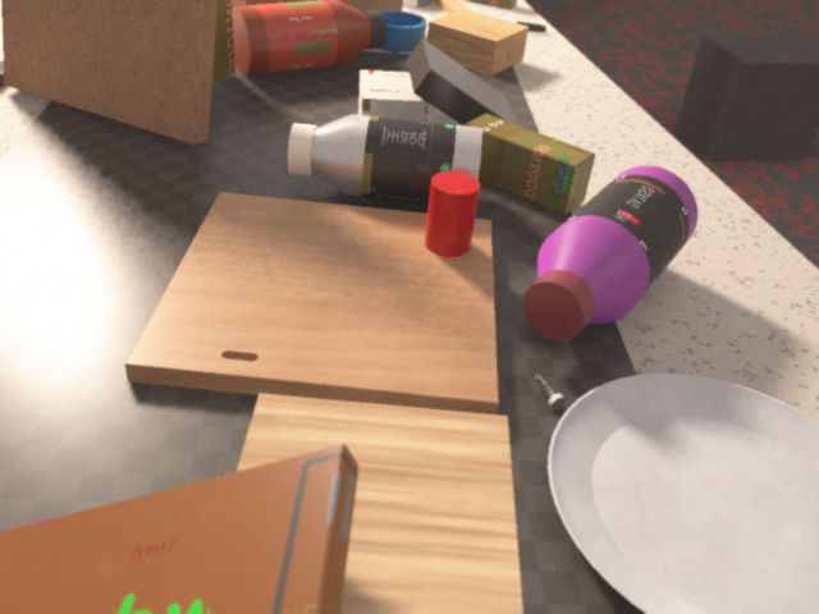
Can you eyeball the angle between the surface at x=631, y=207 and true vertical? 82 degrees
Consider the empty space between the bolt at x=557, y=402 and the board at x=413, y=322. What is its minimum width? 1.8 centimetres
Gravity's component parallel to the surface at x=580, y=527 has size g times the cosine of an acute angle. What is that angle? 66 degrees
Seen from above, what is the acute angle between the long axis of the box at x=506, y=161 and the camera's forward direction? 56 degrees
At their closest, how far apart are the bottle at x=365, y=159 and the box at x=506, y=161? 1.0 centimetres
